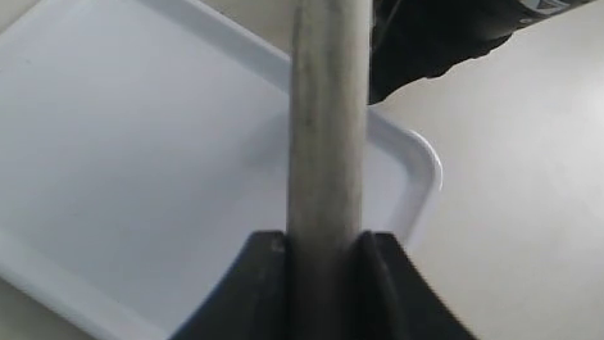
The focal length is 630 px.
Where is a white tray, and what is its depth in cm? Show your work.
Pixel: (100, 158)
Endpoints: (20, 289), (202, 5)
Size in the image = √((202 − 20)² + (289 − 5)²) = 337 px
True size ≈ 19.5 cm
Depth = focal length × true size / size in the image = 630 × 19.5 / 337 = 36.5 cm
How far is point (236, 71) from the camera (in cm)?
39.7
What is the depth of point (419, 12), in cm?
32.6
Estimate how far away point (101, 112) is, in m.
0.360
